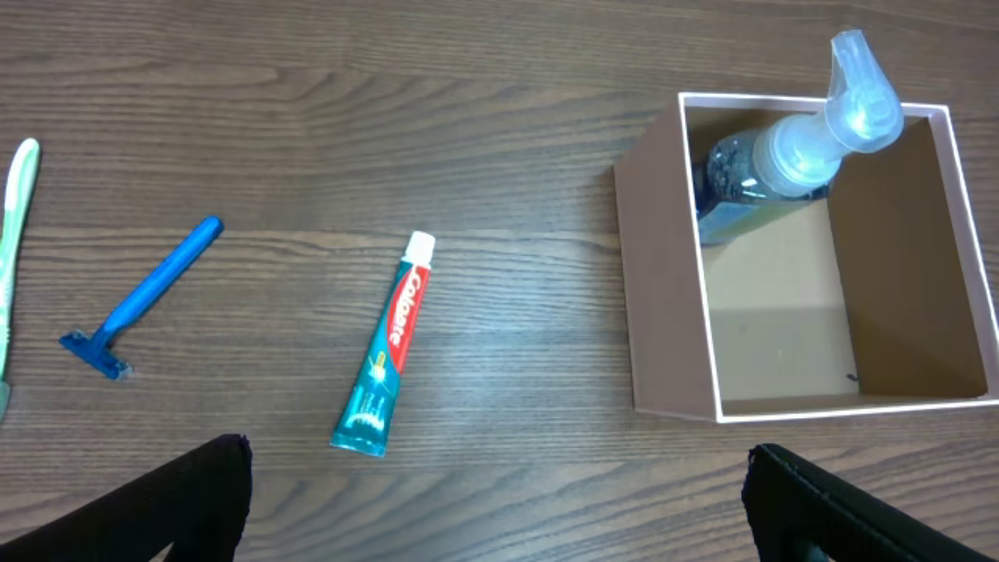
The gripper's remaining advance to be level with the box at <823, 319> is 27.0 centimeters.
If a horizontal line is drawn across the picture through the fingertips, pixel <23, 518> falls below it.
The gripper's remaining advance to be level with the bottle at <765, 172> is 20.2 centimeters.
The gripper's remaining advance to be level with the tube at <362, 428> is 17.2 centimeters.
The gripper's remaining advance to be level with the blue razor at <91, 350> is 17.9 centimeters.
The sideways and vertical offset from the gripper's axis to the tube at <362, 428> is 8.6 centimeters to the left and 14.8 centimeters down.
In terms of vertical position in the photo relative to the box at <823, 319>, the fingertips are further down.
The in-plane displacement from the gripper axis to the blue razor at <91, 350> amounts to 24.4 centimeters to the left and 9.6 centimeters down.
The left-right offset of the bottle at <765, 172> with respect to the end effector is 14.4 centimeters to the right.
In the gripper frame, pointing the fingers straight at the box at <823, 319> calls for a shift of 25.1 centimeters to the right and 12.6 centimeters down.
